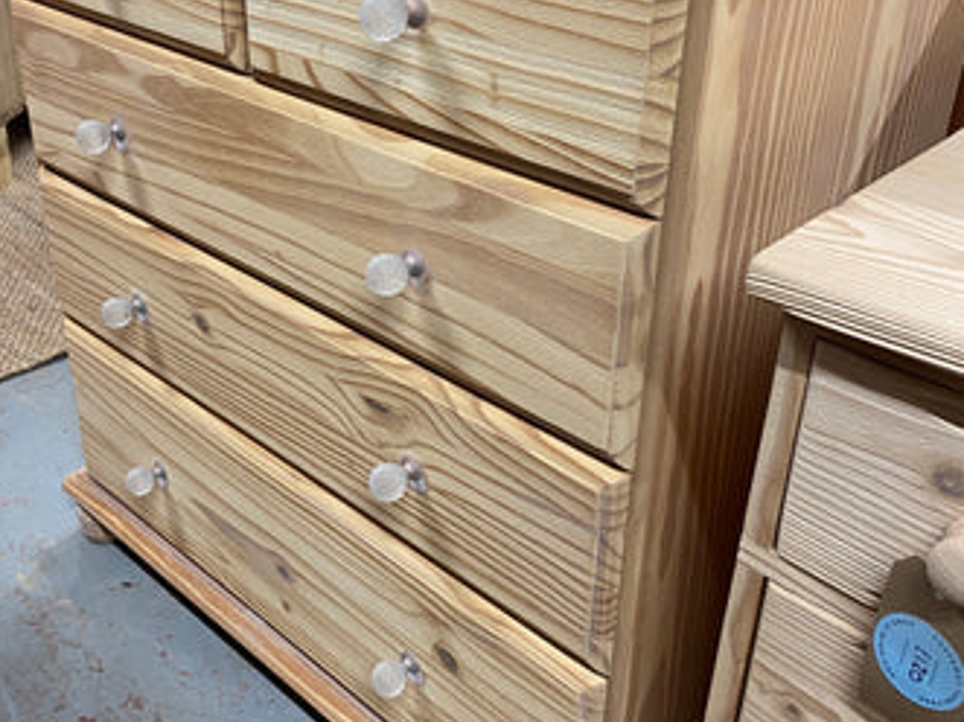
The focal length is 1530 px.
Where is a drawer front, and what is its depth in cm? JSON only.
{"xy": [350, 208], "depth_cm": 132.2}
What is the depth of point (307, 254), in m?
1.393
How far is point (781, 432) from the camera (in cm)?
107.9
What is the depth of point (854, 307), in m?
0.977
